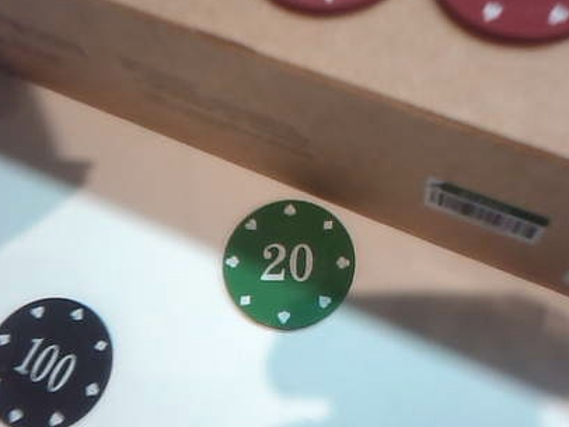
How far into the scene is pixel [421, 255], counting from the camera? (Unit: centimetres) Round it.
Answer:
The depth of pixel [421, 255] is 18 centimetres.
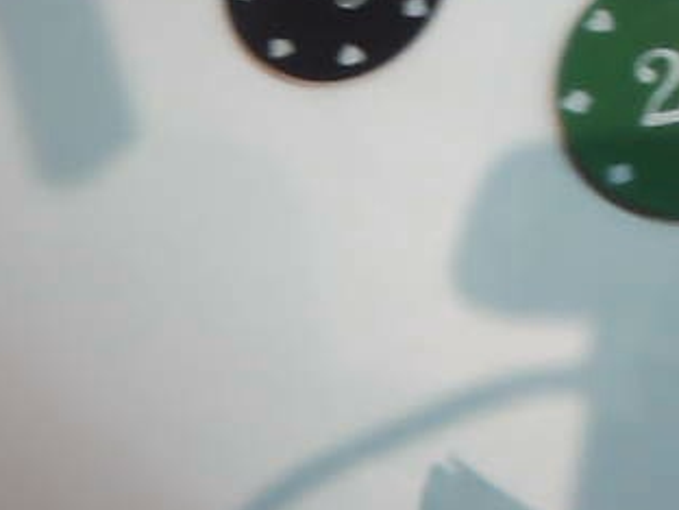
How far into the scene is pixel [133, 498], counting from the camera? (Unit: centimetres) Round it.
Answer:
The depth of pixel [133, 498] is 16 centimetres.
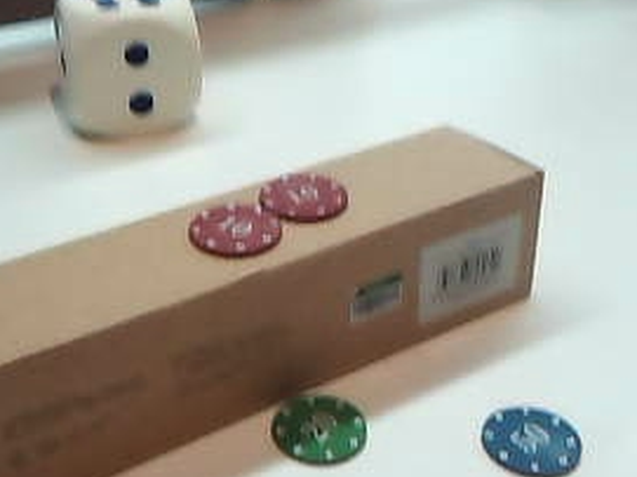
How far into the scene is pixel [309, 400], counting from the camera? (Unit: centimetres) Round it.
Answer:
The depth of pixel [309, 400] is 45 centimetres.
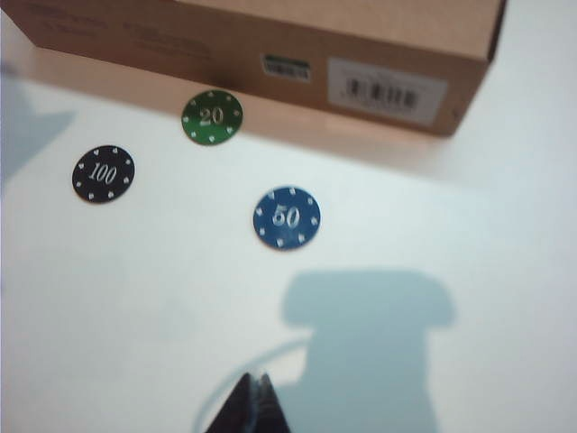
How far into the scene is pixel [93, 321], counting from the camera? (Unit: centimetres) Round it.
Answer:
The depth of pixel [93, 321] is 23 centimetres.
